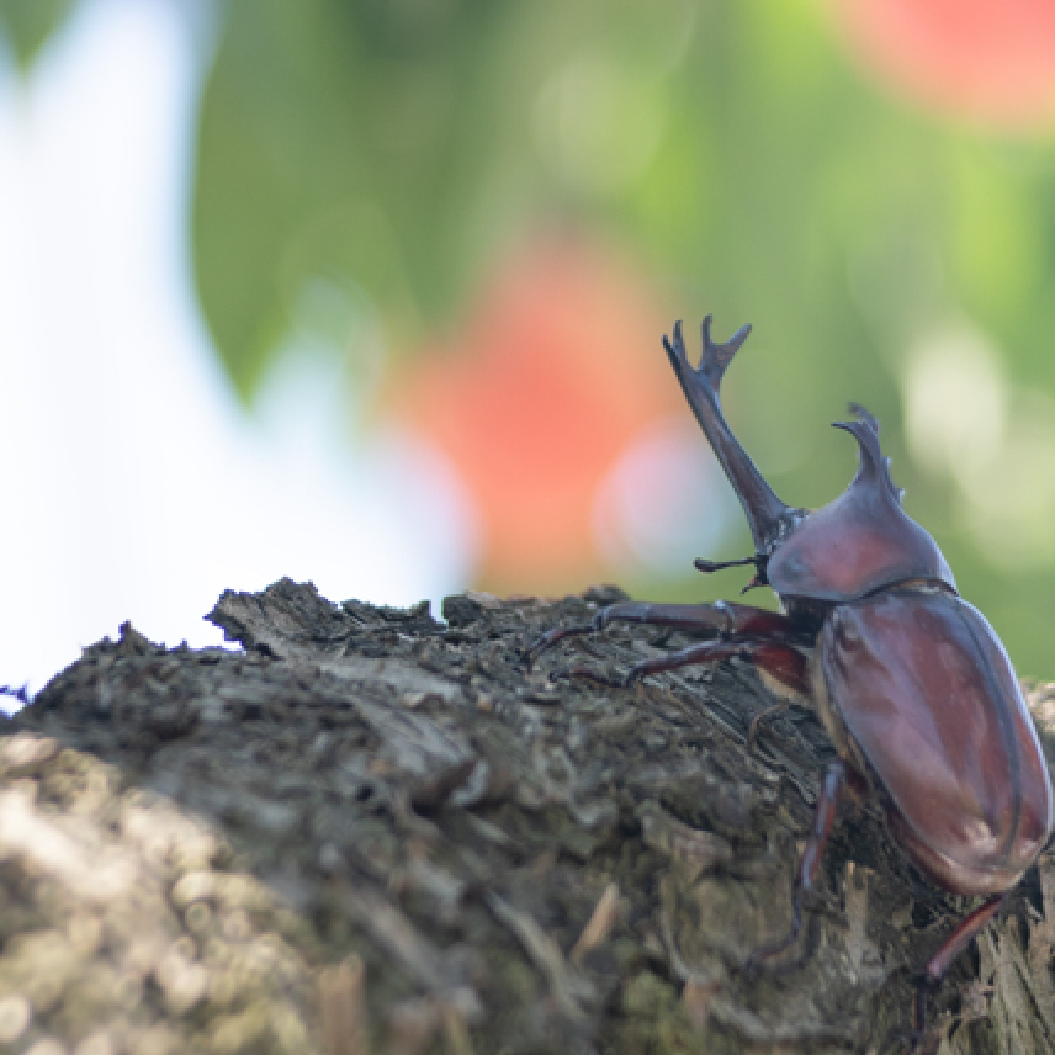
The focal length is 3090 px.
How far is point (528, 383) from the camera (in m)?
0.676
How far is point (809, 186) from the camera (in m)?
0.615
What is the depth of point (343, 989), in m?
0.203
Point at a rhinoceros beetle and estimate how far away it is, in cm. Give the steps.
Position in the image: (868, 669)
Endpoints: (666, 341), (1004, 896)
Size in the image = sqrt((1004 - 666)**2 + (896 - 341)**2) = 650 px
Real size ~ 5.3 cm
Depth = focal length * real size / size in the image = 3090 * 5.3 / 650 = 25.2 cm
